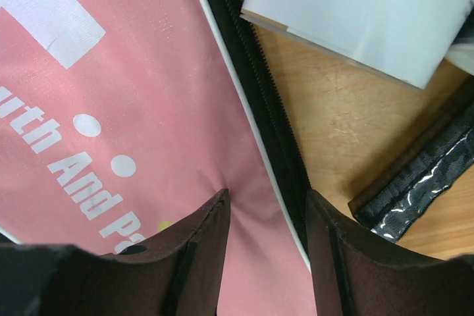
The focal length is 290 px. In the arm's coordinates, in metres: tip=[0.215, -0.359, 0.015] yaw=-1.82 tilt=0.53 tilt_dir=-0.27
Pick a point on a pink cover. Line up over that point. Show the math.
Pink cover: at (116, 118)
Going straight down, the gripper lands at: (267, 193)
Offset right in the picture ~ -0.067 m
Offset up in the picture ~ 0.042 m
Picture right, in the arm's axes = (cos(yaw), sin(yaw)) = (cos(-1.82), sin(-1.82)) = (-0.247, -0.969)
Picture up, in the arm's axes = (-sin(yaw), cos(yaw)) = (0.969, -0.247)
Move = offset right * picture right + offset up * picture up = -0.067 * (-0.247, -0.969) + 0.042 * (0.969, -0.247) = (0.057, 0.055) m
Target = tip + move = (0.215, -0.359) + (0.057, 0.055) = (0.272, -0.304) m
Distance to move = sqrt(0.057**2 + 0.055**2) = 0.079 m
Lined up before the move (within 0.02 m)? 0.079 >= 0.02, so no
